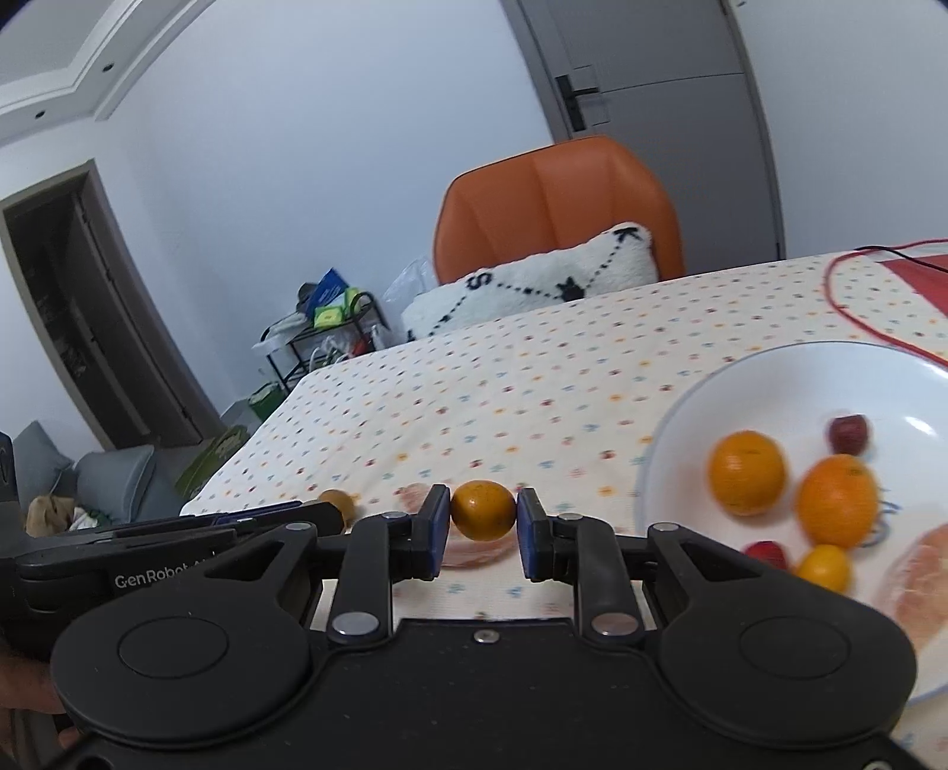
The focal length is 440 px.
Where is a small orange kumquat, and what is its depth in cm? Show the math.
Position in the image: (483, 509)
Endpoints: (483, 480), (483, 541)
Apparent size = 541 - 480 = 61 px
True size ≈ 1.9 cm
Depth = focal length * true size / apparent size = 440 * 1.9 / 61 = 13.7 cm
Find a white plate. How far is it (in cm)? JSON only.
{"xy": [699, 403], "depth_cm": 21.3}
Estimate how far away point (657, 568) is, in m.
0.079
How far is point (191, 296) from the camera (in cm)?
224.5
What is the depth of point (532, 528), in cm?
10.2
